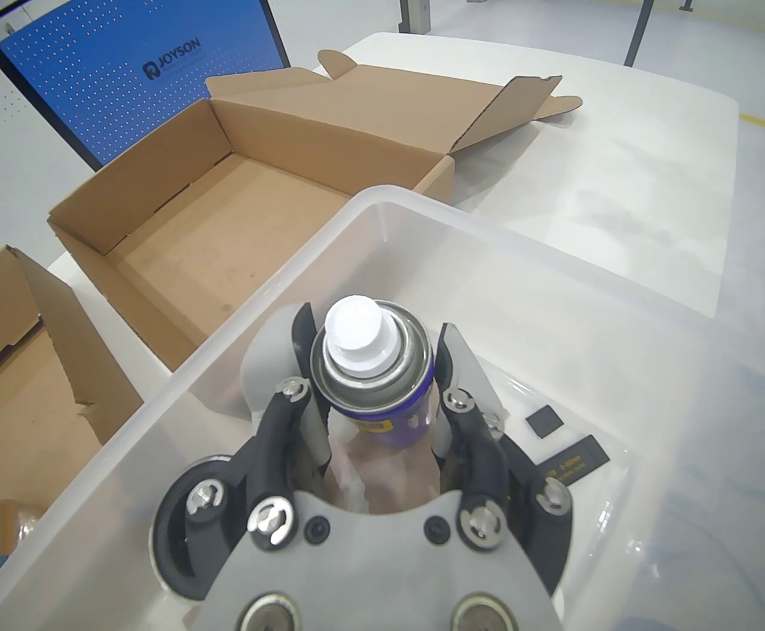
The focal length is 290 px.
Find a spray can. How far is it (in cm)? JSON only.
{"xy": [370, 351], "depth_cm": 8.9}
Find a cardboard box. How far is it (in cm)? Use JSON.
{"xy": [179, 229], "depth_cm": 30.7}
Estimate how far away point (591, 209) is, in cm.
24.0
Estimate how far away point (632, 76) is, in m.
0.342
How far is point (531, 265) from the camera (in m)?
0.113
